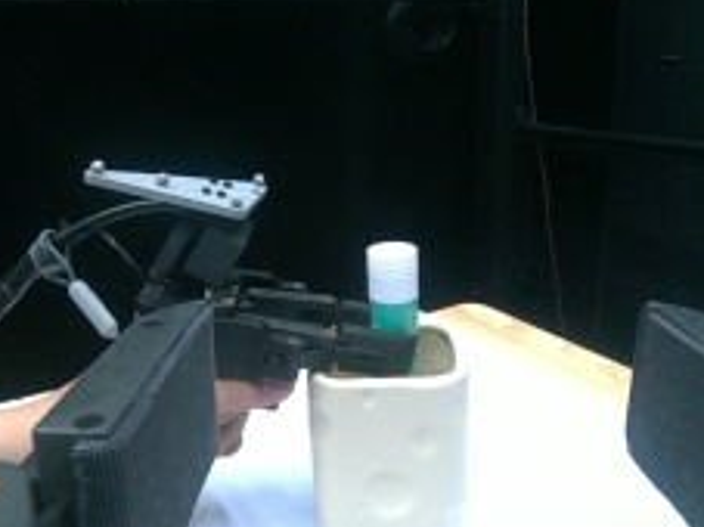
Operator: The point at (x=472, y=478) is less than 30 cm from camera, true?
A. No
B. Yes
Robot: A
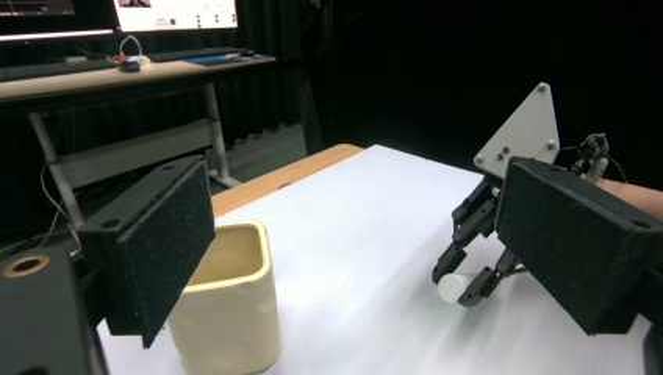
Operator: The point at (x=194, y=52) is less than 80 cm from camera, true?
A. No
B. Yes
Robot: A
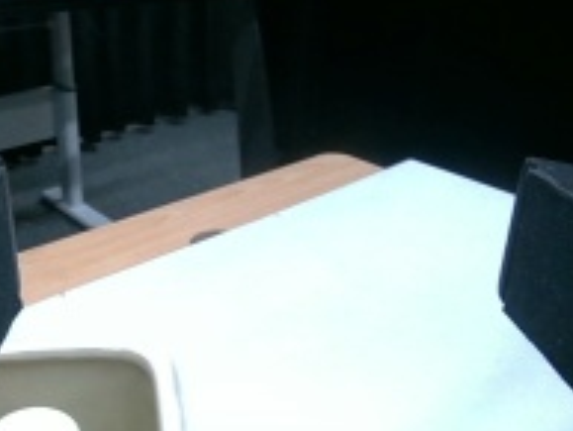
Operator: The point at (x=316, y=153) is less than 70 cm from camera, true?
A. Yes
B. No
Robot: B
